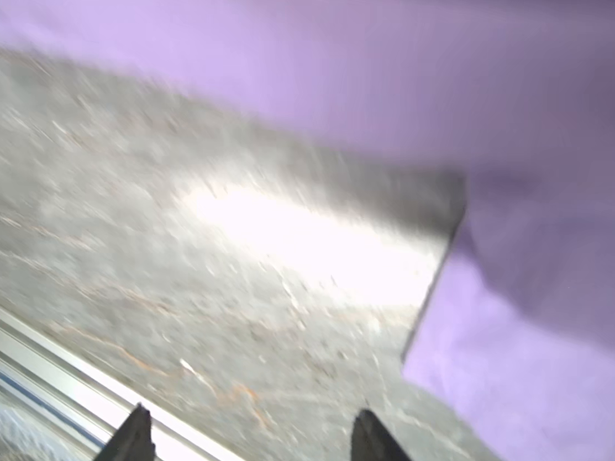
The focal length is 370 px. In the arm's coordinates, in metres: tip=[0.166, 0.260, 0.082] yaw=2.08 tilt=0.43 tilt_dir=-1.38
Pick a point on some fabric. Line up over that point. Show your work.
Fabric: pixel (558, 39)
Going straight down, the gripper lands at: (322, 275)
Gap right in the image ≈ 0.066 m
Gap up in the image ≈ 0.089 m
Image right, in the arm's axes = (cos(yaw), sin(yaw)) = (cos(2.08), sin(2.08)) = (-0.487, 0.873)
Image up, in the arm's axes = (-sin(yaw), cos(yaw)) = (-0.873, -0.487)
Move = gap right × image right + gap up × image up = 0.066 × (-0.487, 0.873) + 0.089 × (-0.873, -0.487) = (-0.110, 0.014) m
New position = tip + move = (0.166, 0.260) + (-0.110, 0.014) = (0.056, 0.274) m
Length of the move = √((-0.110)² + 0.014²) = 0.111 m
Already lined up (within 0.02 m)? 0.111 ≥ 0.02, so no
